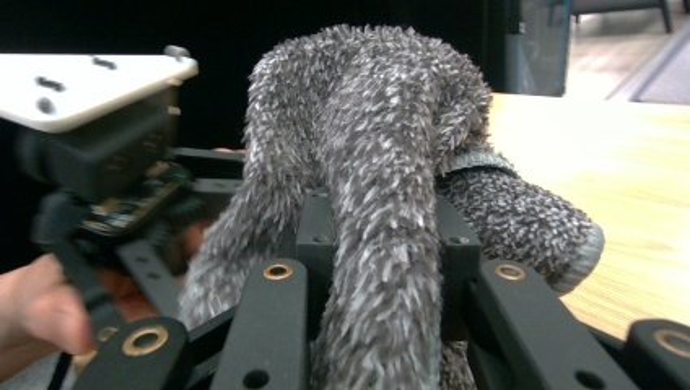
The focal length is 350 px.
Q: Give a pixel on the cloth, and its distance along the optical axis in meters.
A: (383,202), 0.07 m
